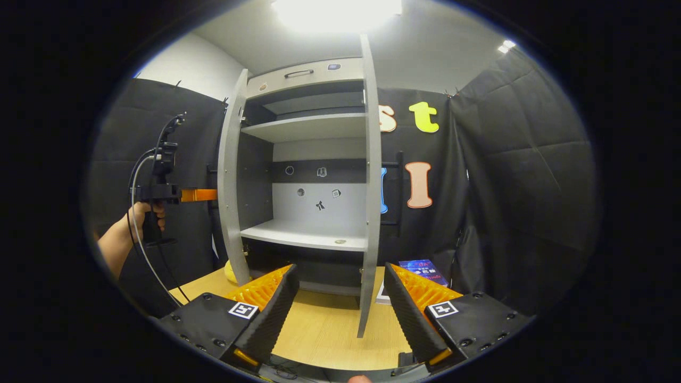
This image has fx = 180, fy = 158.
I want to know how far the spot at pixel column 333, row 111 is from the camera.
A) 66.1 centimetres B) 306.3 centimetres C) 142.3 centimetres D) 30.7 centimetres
A) 66.1 centimetres
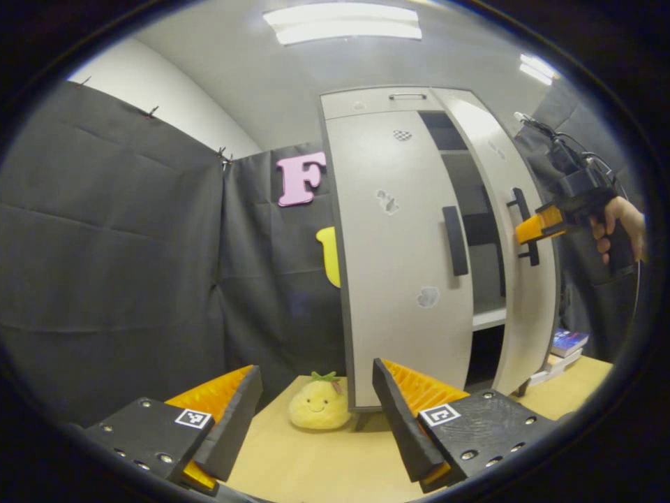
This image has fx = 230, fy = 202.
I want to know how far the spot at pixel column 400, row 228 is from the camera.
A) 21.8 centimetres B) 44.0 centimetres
B) 44.0 centimetres
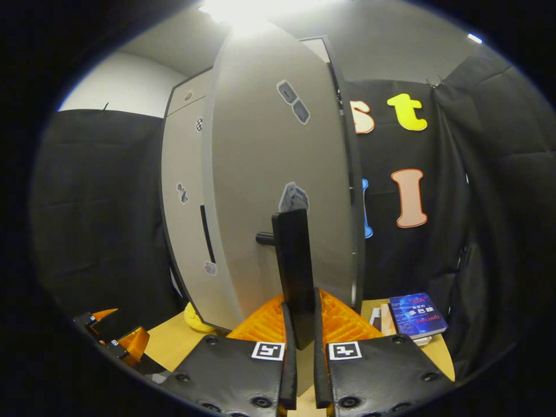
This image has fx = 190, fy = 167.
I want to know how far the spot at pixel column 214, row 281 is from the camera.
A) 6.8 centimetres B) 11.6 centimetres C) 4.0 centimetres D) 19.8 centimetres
D) 19.8 centimetres
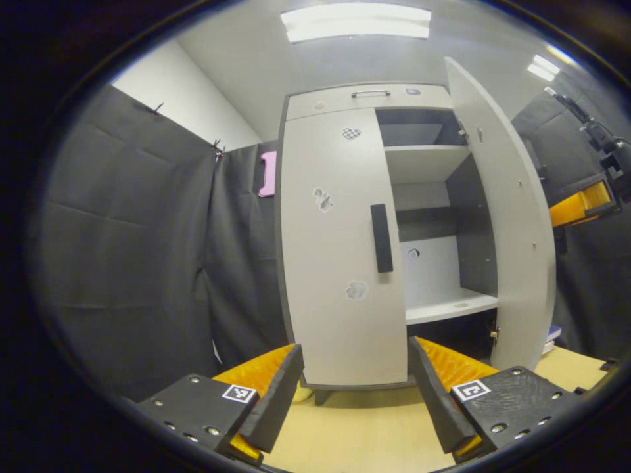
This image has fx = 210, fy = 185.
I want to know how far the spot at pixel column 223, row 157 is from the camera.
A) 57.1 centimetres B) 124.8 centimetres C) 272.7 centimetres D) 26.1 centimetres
B) 124.8 centimetres
